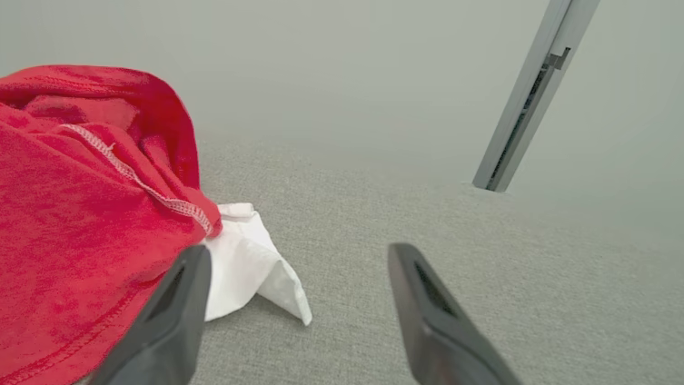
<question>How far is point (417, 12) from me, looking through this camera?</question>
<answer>Relative to the camera, point (417, 12) sits at a depth of 74.0 cm.</answer>
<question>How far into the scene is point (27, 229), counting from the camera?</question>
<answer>Seen from the camera, point (27, 229) lies at a depth of 19.7 cm.</answer>
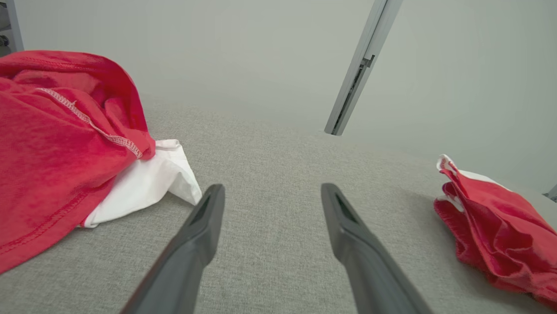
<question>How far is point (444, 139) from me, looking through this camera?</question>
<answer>Relative to the camera, point (444, 139) sits at a depth of 85.8 cm.</answer>
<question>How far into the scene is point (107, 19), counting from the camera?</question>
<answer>Seen from the camera, point (107, 19) lies at a depth of 68.2 cm.</answer>
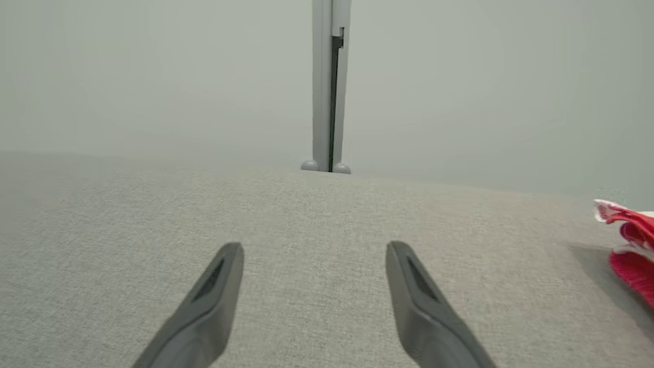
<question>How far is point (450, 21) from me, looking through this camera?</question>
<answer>Relative to the camera, point (450, 21) sits at a depth of 64.7 cm.</answer>
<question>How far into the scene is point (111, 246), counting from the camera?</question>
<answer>Seen from the camera, point (111, 246) lies at a depth of 27.3 cm.</answer>
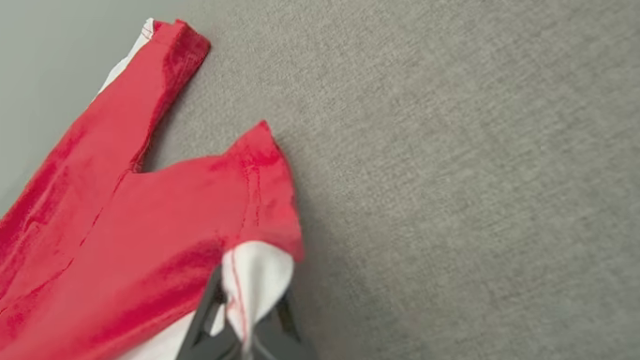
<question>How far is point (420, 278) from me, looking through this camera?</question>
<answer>Relative to the camera, point (420, 278) sits at a depth of 15.4 cm.</answer>
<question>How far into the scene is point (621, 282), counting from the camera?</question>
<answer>Seen from the camera, point (621, 282) lies at a depth of 12.8 cm.</answer>
